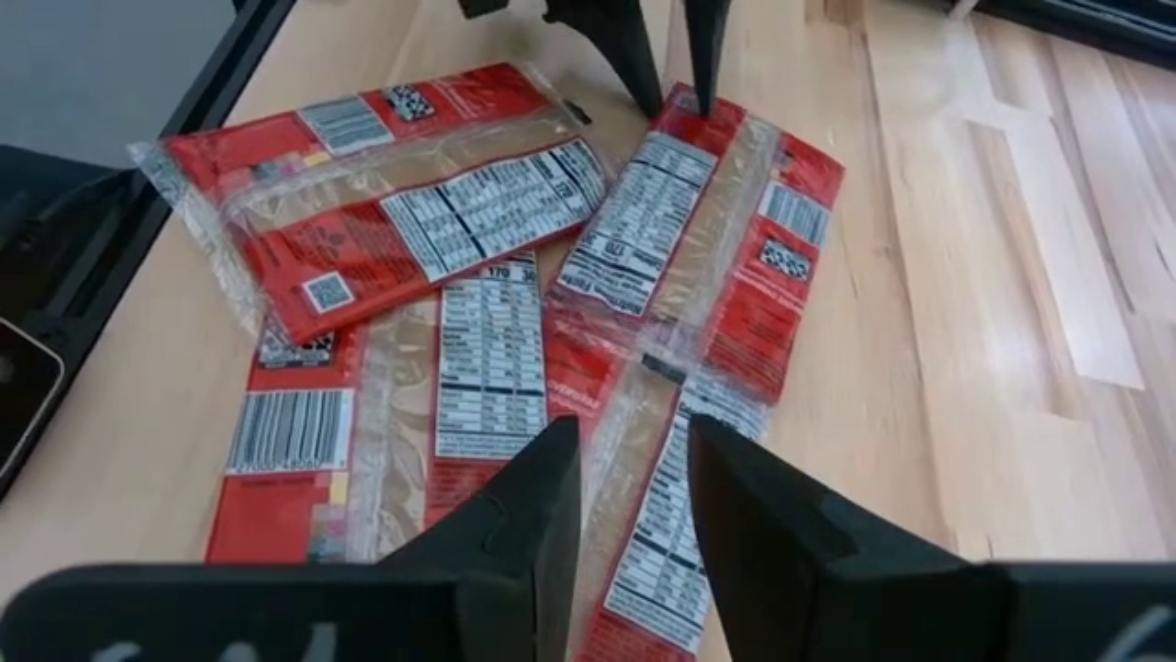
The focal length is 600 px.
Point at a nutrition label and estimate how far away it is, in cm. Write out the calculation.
Position in the image: (621, 251)
Edges: (606, 203), (678, 240)
Apparent span = √((678 − 606)² + (240 − 203)²) = 81 px
Physical span ≈ 3.6 cm
Distance = focal length × physical span / apparent span = 600 × 3.6 / 81 = 26.7 cm
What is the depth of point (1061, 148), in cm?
39.1
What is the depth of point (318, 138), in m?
0.237
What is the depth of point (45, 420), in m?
0.192
